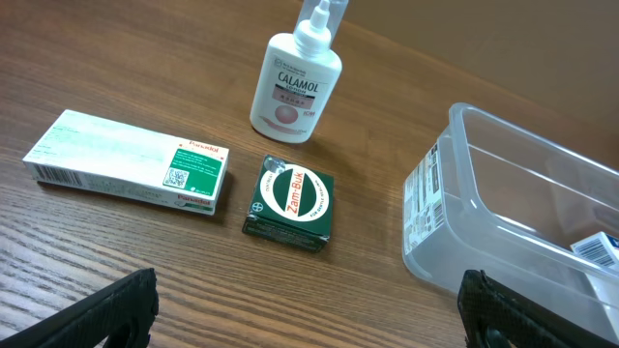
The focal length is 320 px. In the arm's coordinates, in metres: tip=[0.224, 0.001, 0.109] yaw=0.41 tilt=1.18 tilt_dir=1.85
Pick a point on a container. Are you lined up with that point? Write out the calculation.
Container: at (508, 197)
Spot straight below the gripper: below the picture
Offset right in the picture ≈ 0.250 m
Offset up in the picture ≈ 0.159 m
Picture right, in the arm's axes = (cos(yaw), sin(yaw)) = (cos(0.41), sin(0.41)) = (0.917, 0.399)
Picture up, in the arm's axes = (-sin(yaw), cos(yaw)) = (-0.399, 0.917)
Move = offset right × picture right + offset up × picture up = 0.250 × (0.917, 0.399) + 0.159 × (-0.399, 0.917) = (0.166, 0.246) m
New position = tip + move = (0.224, 0.001) + (0.166, 0.246) = (0.390, 0.247) m
Distance to move = √(0.166² + 0.246²) = 0.297 m
Lined up (within 0.02 m)? 0.297 ≥ 0.02, so no
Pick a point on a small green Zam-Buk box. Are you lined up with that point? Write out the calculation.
Small green Zam-Buk box: at (291, 208)
Spot straight below the gripper: below the picture
Offset right in the picture ≈ 0.020 m
Offset up in the picture ≈ 0.095 m
Picture right, in the arm's axes = (cos(yaw), sin(yaw)) = (cos(0.41), sin(0.41)) = (0.917, 0.399)
Picture up, in the arm's axes = (-sin(yaw), cos(yaw)) = (-0.399, 0.917)
Move = offset right × picture right + offset up × picture up = 0.020 × (0.917, 0.399) + 0.095 × (-0.399, 0.917) = (-0.020, 0.095) m
New position = tip + move = (0.224, 0.001) + (-0.020, 0.095) = (0.204, 0.096) m
Distance to move = √((-0.020)² + 0.095²) = 0.097 m
Lined up (within 0.02 m)? 0.097 ≥ 0.02, so no
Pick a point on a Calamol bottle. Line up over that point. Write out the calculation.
Calamol bottle: at (302, 66)
Spot straight below the gripper: below the picture
Offset right in the picture ≈ 0.006 m
Offset up in the picture ≈ 0.186 m
Picture right, in the arm's axes = (cos(yaw), sin(yaw)) = (cos(0.41), sin(0.41)) = (0.917, 0.399)
Picture up, in the arm's axes = (-sin(yaw), cos(yaw)) = (-0.399, 0.917)
Move = offset right × picture right + offset up × picture up = 0.006 × (0.917, 0.399) + 0.186 × (-0.399, 0.917) = (-0.069, 0.173) m
New position = tip + move = (0.224, 0.001) + (-0.069, 0.173) = (0.155, 0.174) m
Distance to move = √((-0.069)² + 0.173²) = 0.186 m
Lined up before moving (within 0.02 m)? 0.186 ≥ 0.02, so no
